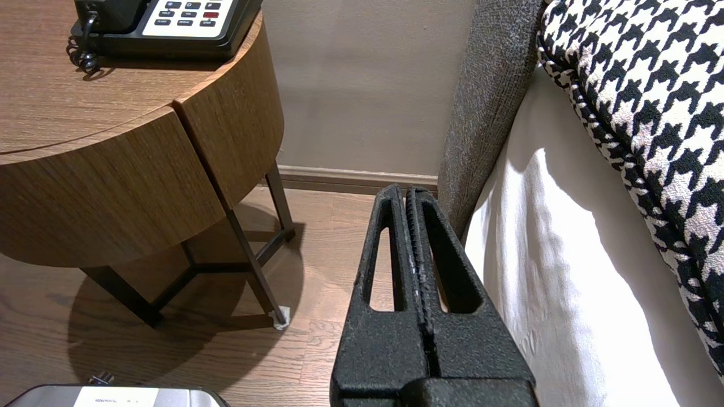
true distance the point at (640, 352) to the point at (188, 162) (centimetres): 41
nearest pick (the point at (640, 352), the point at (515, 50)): point at (640, 352)
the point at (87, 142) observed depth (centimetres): 29
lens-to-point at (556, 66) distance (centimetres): 32
